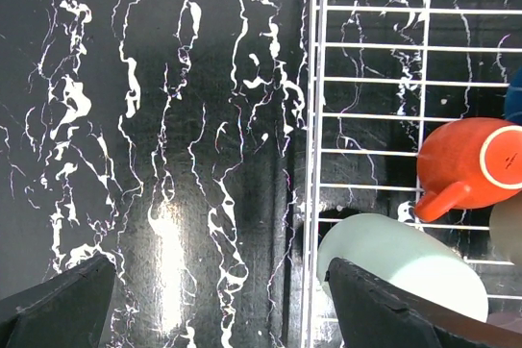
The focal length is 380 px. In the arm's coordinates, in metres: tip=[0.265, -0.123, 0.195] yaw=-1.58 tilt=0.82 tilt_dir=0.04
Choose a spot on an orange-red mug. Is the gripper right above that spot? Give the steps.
Orange-red mug: at (474, 163)
Going straight down, the gripper lands at: (235, 226)
Offset right in the picture ≈ 0.149 m
Offset up in the picture ≈ 0.048 m
Picture right, in the arm's axes = (cos(yaw), sin(yaw)) = (cos(-1.58), sin(-1.58)) = (-0.009, -1.000)
Picture up, in the arm's axes = (-sin(yaw), cos(yaw)) = (1.000, -0.009)
Move = offset right × picture right + offset up × picture up = 0.149 × (-0.009, -1.000) + 0.048 × (1.000, -0.009) = (0.047, -0.149) m
Goal = tip + move = (0.265, -0.123) + (0.047, -0.149) = (0.312, -0.272) m
Distance to move = √(0.047² + (-0.149)²) = 0.156 m
Lined up (within 0.02 m)? 0.156 ≥ 0.02, so no
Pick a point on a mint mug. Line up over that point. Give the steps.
Mint mug: at (386, 247)
Going straight down, the gripper lands at: (235, 226)
Offset right in the picture ≈ 0.086 m
Offset up in the picture ≈ 0.000 m
Picture right, in the arm's axes = (cos(yaw), sin(yaw)) = (cos(-1.58), sin(-1.58)) = (-0.009, -1.000)
Picture up, in the arm's axes = (-sin(yaw), cos(yaw)) = (1.000, -0.009)
Move = offset right × picture right + offset up × picture up = 0.086 × (-0.009, -1.000) + 0.000 × (1.000, -0.009) = (-0.001, -0.086) m
Goal = tip + move = (0.265, -0.123) + (-0.001, -0.086) = (0.264, -0.209) m
Distance to move = √((-0.001)² + (-0.086)²) = 0.086 m
Lined up before the move (within 0.02 m)? 0.086 ≥ 0.02, so no
